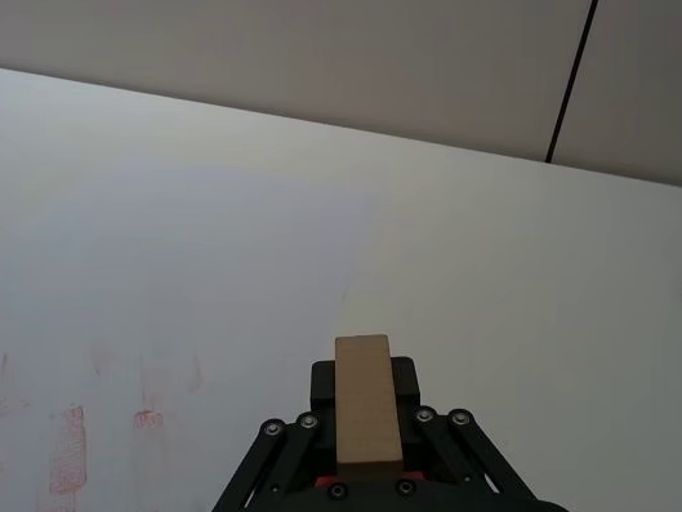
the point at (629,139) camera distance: 41 cm
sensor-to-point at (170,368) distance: 23 cm
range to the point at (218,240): 32 cm
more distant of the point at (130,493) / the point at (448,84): the point at (448,84)
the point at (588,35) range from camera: 38 cm
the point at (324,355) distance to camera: 24 cm
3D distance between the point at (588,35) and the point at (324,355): 32 cm
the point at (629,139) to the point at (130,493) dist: 42 cm
